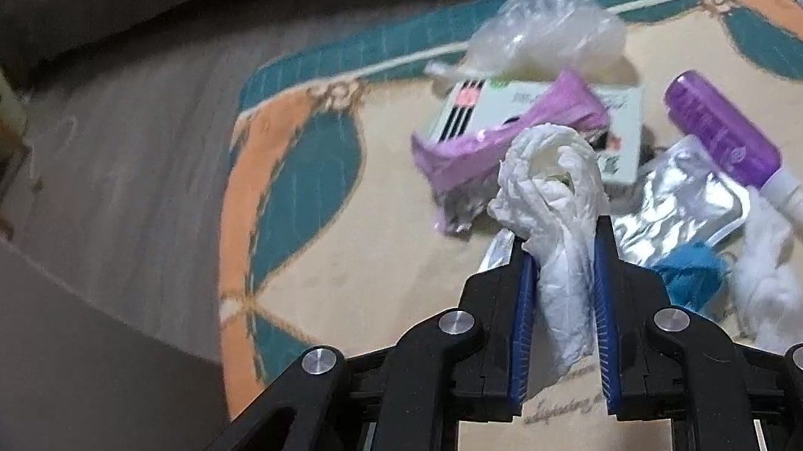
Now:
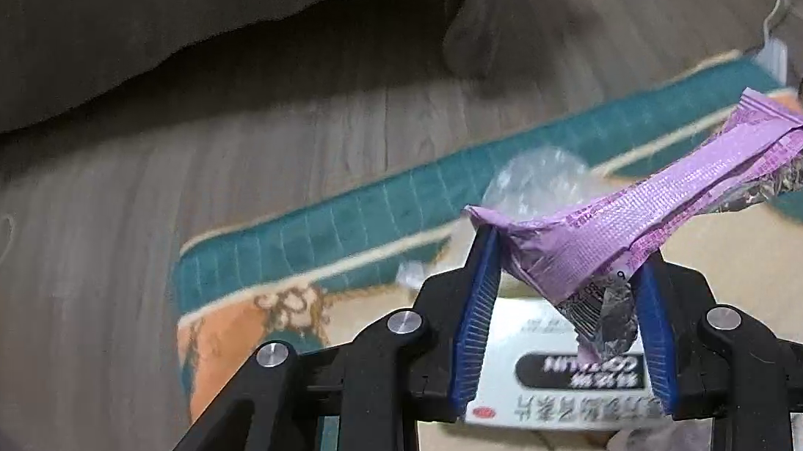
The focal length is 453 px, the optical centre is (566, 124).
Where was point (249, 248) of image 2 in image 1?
[311, 61]
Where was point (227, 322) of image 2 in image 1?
[279, 109]
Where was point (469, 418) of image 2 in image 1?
[457, 161]
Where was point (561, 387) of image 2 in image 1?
hidden
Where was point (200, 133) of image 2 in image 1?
[270, 35]
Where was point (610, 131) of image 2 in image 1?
out of view
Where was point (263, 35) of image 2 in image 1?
out of view
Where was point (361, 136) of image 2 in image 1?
hidden
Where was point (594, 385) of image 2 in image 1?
hidden
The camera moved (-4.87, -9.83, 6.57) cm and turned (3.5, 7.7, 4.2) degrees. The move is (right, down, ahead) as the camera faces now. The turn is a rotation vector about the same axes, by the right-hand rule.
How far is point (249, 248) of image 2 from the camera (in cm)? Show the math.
Match in image 1: (311, 61)
Lens distortion: too large to triangulate
Depth by eye ≈ 23.3 cm
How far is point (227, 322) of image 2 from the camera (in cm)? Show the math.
Match in image 1: (279, 109)
Lens distortion: too large to triangulate
Depth by eye ≈ 20.0 cm
